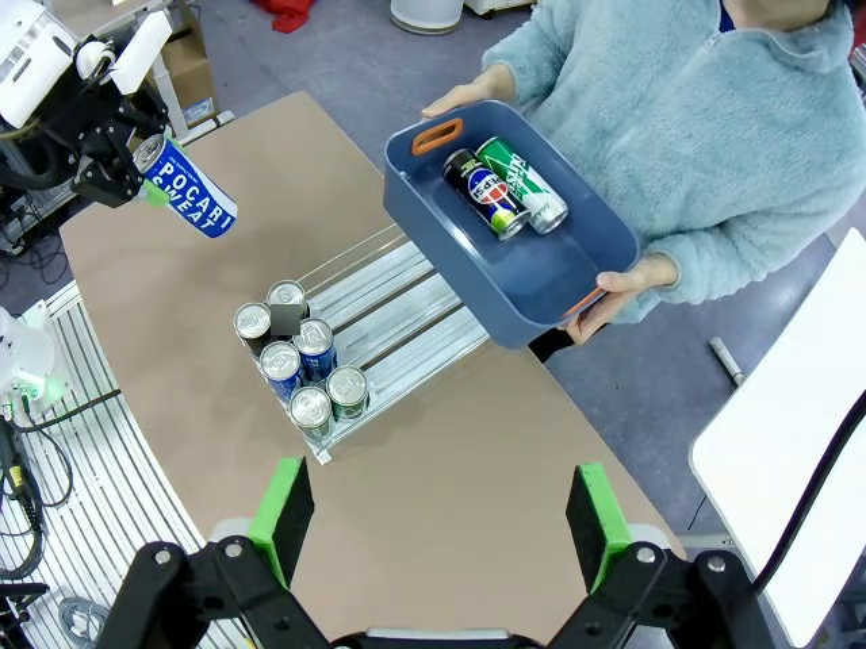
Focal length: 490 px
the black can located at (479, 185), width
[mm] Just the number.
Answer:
49
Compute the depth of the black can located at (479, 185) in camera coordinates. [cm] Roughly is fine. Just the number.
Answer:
57
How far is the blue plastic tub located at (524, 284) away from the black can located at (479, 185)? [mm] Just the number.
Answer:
133
